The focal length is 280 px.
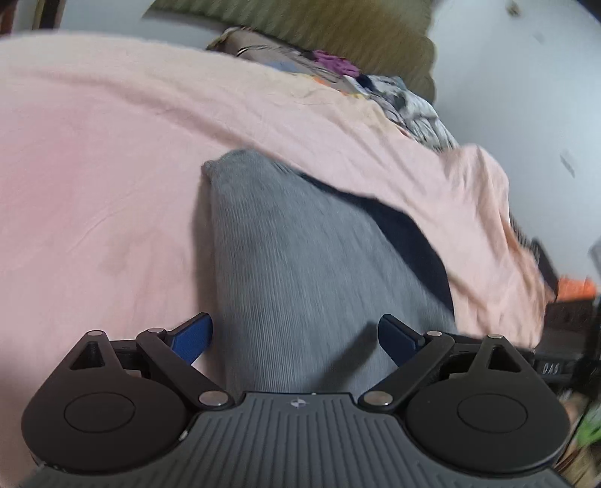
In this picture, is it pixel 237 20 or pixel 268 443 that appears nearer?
pixel 268 443

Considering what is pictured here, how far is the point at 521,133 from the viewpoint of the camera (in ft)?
4.576

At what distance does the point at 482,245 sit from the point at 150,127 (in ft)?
1.914

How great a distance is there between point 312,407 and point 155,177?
0.672 feet

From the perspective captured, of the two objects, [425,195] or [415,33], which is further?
[415,33]

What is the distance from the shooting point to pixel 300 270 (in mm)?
154

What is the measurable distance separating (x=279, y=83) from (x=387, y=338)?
0.530 metres

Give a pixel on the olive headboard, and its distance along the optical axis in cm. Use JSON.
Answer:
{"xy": [338, 33], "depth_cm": 113.8}

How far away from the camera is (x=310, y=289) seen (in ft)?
0.491

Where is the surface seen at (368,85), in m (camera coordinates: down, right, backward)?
(-0.861, 0.359, -1.231)

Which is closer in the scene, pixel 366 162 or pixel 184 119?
pixel 184 119

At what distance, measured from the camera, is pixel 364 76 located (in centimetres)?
127.0

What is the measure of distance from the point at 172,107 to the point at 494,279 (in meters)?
0.554

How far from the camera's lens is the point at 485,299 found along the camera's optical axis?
34.3 cm

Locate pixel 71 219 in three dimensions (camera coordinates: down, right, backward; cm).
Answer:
(-2.1, -14.7, -13.6)

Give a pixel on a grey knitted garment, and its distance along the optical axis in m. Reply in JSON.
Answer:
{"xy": [300, 270], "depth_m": 0.154}

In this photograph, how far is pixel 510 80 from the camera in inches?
52.88

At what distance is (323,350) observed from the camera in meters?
0.135

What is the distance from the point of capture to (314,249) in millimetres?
169

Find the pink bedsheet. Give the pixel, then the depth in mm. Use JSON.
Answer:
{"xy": [94, 169], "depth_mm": 167}
